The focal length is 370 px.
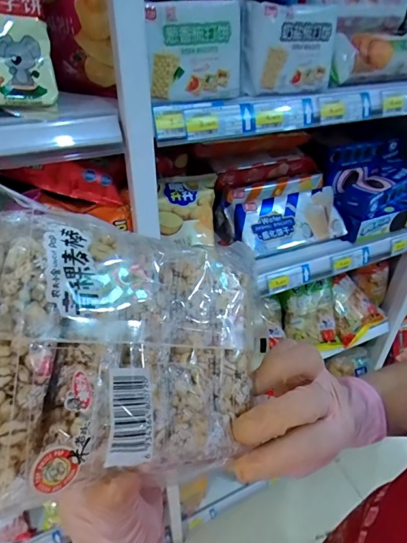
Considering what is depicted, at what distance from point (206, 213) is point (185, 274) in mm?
422

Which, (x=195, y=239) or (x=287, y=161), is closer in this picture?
(x=195, y=239)

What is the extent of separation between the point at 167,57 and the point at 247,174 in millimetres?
337

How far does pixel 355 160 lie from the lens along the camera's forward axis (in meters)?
0.788

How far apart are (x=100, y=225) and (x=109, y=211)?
34.4 centimetres

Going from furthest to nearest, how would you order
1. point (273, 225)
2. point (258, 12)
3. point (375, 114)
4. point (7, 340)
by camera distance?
point (273, 225), point (375, 114), point (258, 12), point (7, 340)

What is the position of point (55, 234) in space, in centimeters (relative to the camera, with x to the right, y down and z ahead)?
(-6.4, -1.6, 16.2)

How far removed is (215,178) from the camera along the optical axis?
0.660 m

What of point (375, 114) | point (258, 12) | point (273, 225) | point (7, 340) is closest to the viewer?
point (7, 340)

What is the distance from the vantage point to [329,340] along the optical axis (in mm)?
898

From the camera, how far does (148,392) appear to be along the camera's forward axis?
0.163 metres

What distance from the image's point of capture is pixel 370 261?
77.3 centimetres

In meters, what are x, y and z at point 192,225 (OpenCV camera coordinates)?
(-0.018, -0.074, 0.604)

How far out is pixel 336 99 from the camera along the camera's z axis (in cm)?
52.7

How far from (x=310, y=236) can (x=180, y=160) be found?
28.9 centimetres

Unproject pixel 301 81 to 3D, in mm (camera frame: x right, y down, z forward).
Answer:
(131, -253, 492)

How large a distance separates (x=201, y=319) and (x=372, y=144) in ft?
2.508

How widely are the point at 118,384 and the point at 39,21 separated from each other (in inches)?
15.53

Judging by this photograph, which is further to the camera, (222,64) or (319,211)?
(319,211)

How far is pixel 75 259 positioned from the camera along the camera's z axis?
0.161 meters

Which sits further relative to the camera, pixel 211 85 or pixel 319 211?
pixel 319 211

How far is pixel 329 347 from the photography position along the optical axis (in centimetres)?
89.2

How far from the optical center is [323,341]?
0.892 meters
